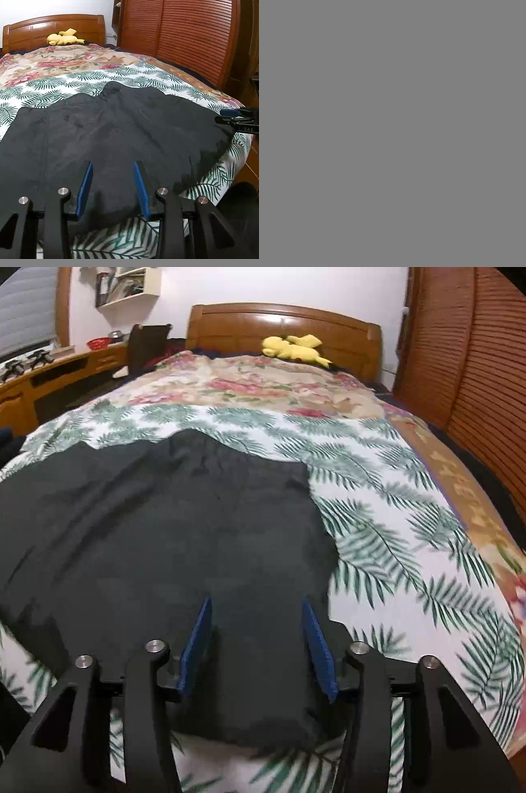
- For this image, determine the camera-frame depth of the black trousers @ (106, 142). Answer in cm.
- The black trousers @ (106, 142) appear at a camera distance of 21.5 centimetres.
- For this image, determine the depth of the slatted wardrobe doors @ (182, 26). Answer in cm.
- The slatted wardrobe doors @ (182, 26) appear at a camera distance of 79.6 centimetres.
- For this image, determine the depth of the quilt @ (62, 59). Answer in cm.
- The quilt @ (62, 59) appears at a camera distance of 91.9 centimetres.
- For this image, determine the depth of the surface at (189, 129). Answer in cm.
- The surface at (189, 129) appears at a camera distance of 26.3 centimetres.
